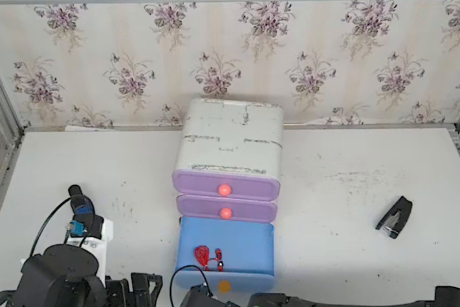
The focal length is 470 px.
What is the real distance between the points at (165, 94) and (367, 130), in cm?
53.8
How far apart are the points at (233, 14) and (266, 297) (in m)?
0.66
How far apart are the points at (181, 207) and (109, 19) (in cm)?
45.0
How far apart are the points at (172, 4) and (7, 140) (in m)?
0.58
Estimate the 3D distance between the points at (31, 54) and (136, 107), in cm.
27.4
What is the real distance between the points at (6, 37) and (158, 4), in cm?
35.4
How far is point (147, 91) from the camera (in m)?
1.19
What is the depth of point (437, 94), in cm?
120.1
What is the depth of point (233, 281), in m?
0.92
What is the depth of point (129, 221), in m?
1.06
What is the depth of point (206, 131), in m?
0.92
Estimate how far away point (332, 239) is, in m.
1.02
